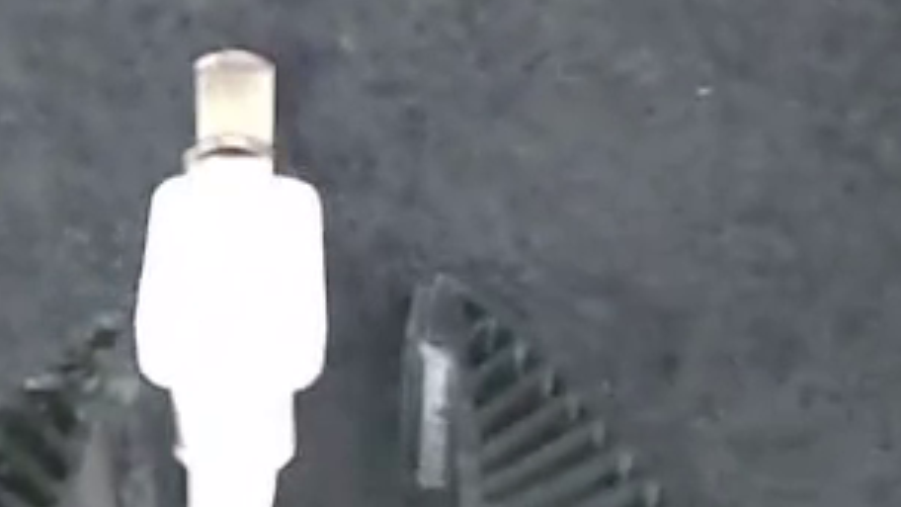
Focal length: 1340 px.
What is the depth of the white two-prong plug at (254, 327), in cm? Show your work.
True span ≈ 1.6 cm
Edges: (134, 327), (327, 327)
Span in pixels = 327 - 134 = 193 px
Depth = focal length · true span / span in pixels = 1340 · 1.6 / 193 = 11.1 cm
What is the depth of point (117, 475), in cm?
11.2
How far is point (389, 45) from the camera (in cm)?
11.5
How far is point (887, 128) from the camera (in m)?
0.12
